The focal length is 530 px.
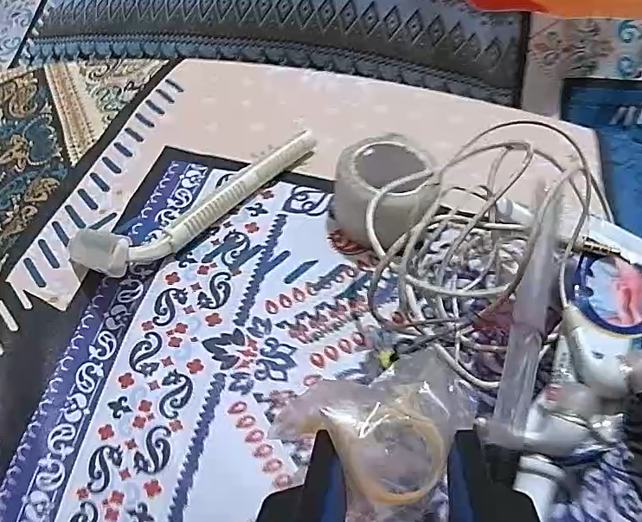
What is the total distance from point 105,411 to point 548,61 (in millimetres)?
316

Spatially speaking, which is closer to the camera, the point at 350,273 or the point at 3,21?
the point at 350,273

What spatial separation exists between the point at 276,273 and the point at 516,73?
0.233 meters

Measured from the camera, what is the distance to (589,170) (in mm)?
229

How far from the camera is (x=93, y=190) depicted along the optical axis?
0.201m

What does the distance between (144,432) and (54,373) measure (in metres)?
0.037

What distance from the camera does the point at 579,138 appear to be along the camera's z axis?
24.5 centimetres

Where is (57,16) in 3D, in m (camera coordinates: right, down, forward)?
(-0.229, -0.209, 0.379)

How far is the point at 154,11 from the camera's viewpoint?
35.1 centimetres

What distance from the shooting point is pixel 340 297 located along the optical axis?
0.577 ft

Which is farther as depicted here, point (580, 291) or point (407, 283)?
point (407, 283)

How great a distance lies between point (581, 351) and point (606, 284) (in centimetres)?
2.6

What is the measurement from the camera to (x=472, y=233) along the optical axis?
0.630 feet

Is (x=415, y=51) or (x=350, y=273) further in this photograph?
(x=415, y=51)

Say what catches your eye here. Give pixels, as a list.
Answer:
- tangled white earphone cable [468,242]

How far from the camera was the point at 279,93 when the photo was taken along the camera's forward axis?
0.808 ft

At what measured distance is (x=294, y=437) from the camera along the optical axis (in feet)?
0.465

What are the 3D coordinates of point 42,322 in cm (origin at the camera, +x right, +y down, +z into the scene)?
(-9.4, 1.8, 16.1)
